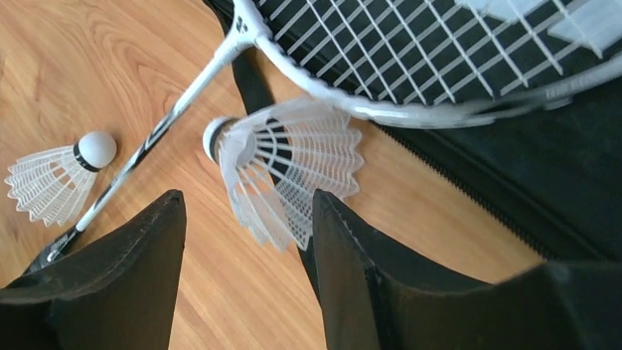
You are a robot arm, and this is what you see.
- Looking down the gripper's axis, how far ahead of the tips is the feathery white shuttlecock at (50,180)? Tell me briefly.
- Approximately 0.098 metres.
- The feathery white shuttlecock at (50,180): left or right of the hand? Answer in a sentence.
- I'd say left.
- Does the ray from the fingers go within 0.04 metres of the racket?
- No
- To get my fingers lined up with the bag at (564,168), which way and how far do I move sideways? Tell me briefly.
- For the bag: 0.102 metres to the right.
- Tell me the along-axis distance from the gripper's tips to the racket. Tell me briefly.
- 0.051 metres in the pointing direction.
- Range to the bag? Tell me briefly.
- Looks like 0.128 metres.
